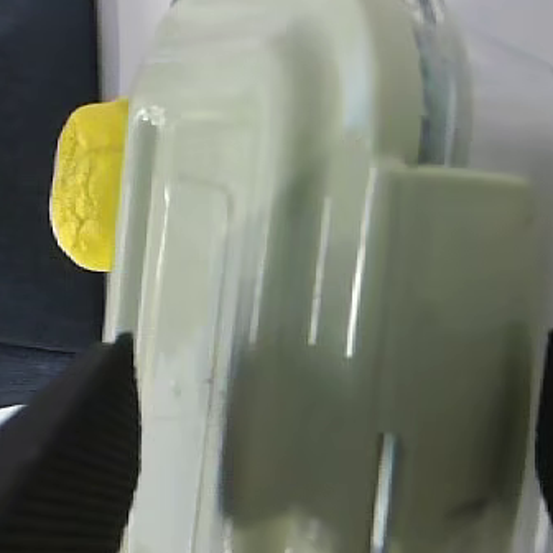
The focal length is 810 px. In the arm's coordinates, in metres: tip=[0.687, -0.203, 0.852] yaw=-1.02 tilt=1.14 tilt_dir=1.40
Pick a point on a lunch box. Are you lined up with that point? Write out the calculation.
Lunch box: pixel (339, 298)
Spot straight below the gripper: (335, 386)
Offset right in the image ~ 0.013 m
Offset up in the image ~ 0.012 m
Image right, in the arm's axes = (cos(yaw), sin(yaw)) = (cos(-1.02), sin(-1.02)) = (0.523, -0.852)
Image up, in the arm's axes = (-sin(yaw), cos(yaw)) = (0.852, 0.523)
Move = offset right * image right + offset up * image up = 0.013 * (0.523, -0.852) + 0.012 * (0.852, 0.523) = (0.017, -0.005) m
Goal = tip + move = (0.687, -0.203) + (0.017, -0.005) = (0.704, -0.208) m
Distance to move = sqrt(0.017**2 + (-0.005)**2) = 0.018 m
Lined up (within 0.02 m)? 0.018 < 0.02, so yes
